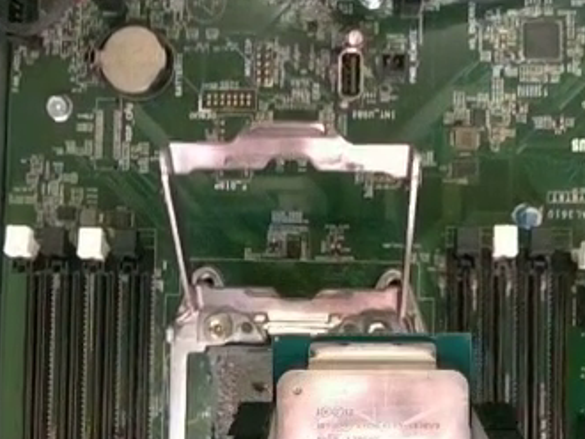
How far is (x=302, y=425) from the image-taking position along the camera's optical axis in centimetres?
16.0

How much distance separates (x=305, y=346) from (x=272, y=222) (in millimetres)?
56

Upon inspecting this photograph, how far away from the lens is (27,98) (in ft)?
0.712

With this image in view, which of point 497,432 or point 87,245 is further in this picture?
point 87,245

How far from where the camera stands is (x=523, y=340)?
0.203 meters

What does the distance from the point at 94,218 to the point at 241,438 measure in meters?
0.099

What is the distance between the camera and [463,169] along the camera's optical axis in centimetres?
20.7

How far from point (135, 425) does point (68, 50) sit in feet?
0.376

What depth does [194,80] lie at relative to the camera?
0.699 feet

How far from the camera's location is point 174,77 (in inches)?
8.40

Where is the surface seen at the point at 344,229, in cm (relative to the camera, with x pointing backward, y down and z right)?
(-21.0, 0.3, 1.6)

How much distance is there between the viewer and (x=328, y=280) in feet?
0.693

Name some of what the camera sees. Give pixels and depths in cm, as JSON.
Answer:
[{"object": "cpu cover", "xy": [288, 154], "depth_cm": 20.9}]

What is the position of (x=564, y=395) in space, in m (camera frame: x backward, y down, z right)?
(-0.202, 0.050, 0.078)

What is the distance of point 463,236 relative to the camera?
7.93 inches

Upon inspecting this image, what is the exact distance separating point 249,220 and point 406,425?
0.265 ft

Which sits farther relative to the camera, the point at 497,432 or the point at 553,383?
the point at 553,383
